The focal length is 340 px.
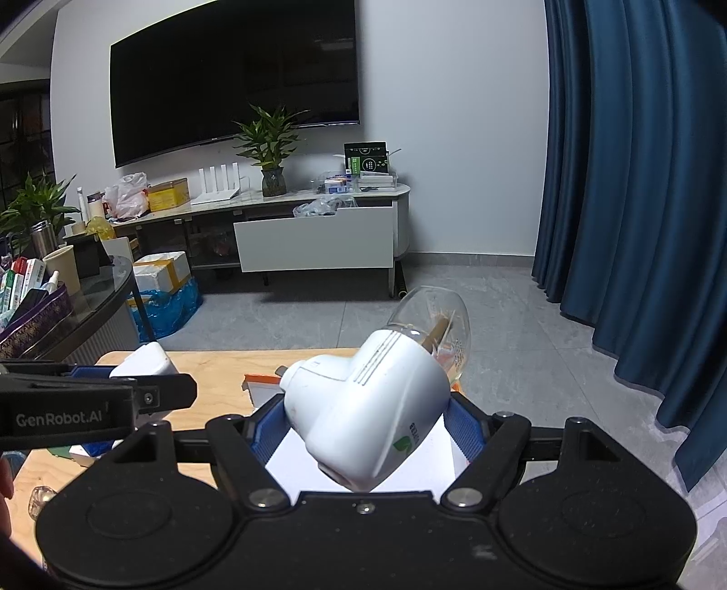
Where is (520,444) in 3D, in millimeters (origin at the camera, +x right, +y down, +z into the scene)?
(39, 32, 76)

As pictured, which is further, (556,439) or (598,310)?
(598,310)

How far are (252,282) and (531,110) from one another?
1.619 m

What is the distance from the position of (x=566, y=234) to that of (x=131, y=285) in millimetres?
1524

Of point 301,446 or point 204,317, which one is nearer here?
point 301,446

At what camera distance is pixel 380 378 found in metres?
0.109

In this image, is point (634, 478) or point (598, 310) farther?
point (598, 310)

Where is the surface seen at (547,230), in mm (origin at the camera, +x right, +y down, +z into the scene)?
(835, -401, 1369)

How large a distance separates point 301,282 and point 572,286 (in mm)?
1210

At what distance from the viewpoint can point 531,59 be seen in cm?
111.1

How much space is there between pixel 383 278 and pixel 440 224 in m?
0.406

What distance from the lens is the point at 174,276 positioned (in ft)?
4.081

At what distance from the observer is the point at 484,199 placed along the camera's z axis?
1529mm

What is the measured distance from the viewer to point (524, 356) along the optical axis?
41.67 inches

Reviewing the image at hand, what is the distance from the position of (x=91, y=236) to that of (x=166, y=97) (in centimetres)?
113.2

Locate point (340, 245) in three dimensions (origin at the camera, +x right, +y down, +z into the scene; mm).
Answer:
(-94, -266, 1224)

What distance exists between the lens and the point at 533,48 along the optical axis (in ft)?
3.546

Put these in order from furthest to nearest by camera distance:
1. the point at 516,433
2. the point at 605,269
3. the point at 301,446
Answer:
the point at 605,269 → the point at 301,446 → the point at 516,433

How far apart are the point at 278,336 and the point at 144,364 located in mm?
1073

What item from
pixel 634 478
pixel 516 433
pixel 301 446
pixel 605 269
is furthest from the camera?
pixel 605 269

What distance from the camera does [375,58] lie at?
1.212 meters

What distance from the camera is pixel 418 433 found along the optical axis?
11.2cm

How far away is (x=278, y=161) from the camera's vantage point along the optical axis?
4.247ft
